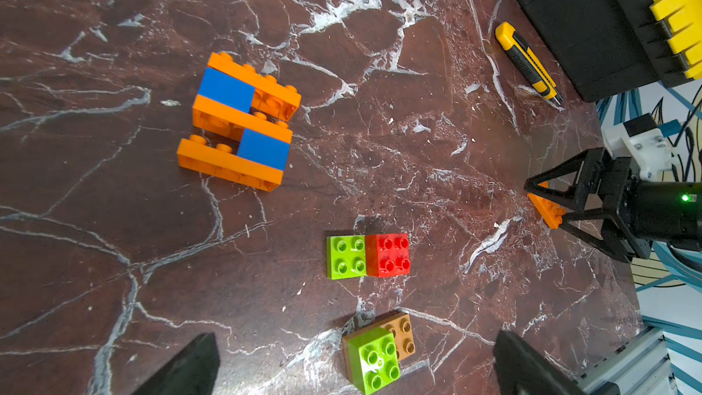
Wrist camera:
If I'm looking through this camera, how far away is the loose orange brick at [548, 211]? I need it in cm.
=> The depth is 39.0cm.
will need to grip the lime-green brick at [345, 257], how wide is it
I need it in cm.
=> The lime-green brick at [345, 257]: about 3.3cm.
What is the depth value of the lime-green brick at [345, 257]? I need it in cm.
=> Its depth is about 23.5cm.
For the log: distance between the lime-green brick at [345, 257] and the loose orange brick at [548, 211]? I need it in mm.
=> approx 313mm
